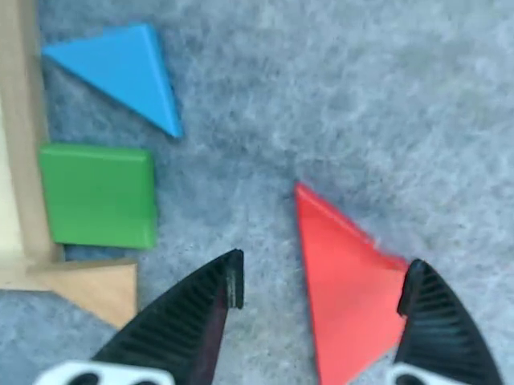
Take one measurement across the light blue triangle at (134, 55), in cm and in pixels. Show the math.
Physical span ≈ 2.6 cm
Endpoints: (109, 96), (152, 27)
Apparent span = √((152 − 109)² + (96 − 27)²) = 81 px
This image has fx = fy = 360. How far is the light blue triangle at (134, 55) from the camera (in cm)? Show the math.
Depth = focal length × physical span ÷ apparent span = 360 × 2.6 ÷ 81 = 11.6 cm
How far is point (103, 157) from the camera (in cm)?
12.3
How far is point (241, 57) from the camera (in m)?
0.117
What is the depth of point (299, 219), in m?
0.133
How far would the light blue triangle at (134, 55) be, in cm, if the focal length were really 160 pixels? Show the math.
Depth = focal length × physical span ÷ apparent span = 160 × 2.6 ÷ 81 = 5.1 cm
